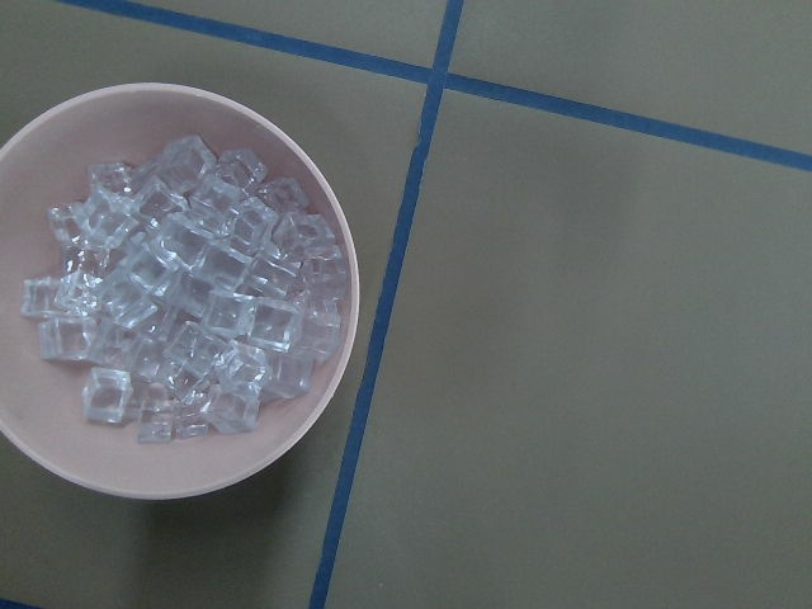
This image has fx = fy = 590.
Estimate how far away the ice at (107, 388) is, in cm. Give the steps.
Real size: about 2.9 cm
Opposite edges: (101, 421), (112, 370)
Size in the image = sqrt((112 - 101)^2 + (421 - 370)^2) = 52 px
Depth = focal length * real size / size in the image = 590 * 2.9 / 52 = 32.9 cm
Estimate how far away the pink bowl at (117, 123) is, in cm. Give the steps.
Real size: about 19.9 cm
Opposite edges: (179, 86), (179, 496)
Size in the image = 496 - 86 = 410 px
Depth = focal length * real size / size in the image = 590 * 19.9 / 410 = 28.6 cm
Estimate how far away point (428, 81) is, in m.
0.377
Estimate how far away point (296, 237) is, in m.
0.330
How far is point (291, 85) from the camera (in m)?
0.377
